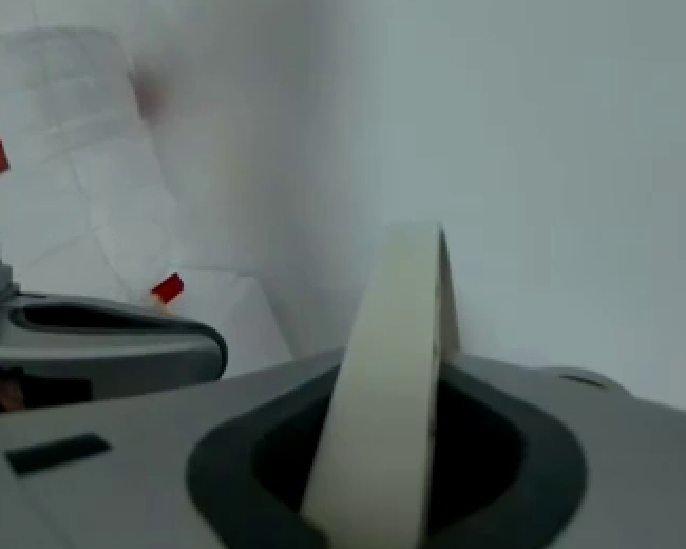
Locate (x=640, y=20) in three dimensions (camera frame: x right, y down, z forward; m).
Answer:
(0.283, -0.226, 0.159)

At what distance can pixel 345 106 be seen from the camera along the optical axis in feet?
0.950

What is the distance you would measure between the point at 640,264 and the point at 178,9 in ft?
2.111

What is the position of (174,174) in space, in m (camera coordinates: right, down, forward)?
(-0.226, -0.121, 0.388)

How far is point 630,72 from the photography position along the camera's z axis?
0.193m

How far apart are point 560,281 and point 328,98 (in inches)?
13.82

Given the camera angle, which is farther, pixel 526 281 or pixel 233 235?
pixel 233 235

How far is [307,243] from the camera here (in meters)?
0.397

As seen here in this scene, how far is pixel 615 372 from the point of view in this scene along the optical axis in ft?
1.394

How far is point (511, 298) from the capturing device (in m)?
0.378

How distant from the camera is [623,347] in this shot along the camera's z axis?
390 millimetres

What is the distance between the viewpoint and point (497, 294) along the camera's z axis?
0.378 metres

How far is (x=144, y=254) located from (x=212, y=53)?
22.3 centimetres

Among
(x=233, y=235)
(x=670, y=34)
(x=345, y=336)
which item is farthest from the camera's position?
(x=345, y=336)

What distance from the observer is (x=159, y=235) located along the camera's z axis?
1.007 feet

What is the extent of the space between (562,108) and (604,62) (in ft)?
0.214

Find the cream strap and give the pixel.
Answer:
(378,436)

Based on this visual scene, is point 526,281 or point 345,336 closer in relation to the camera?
point 526,281
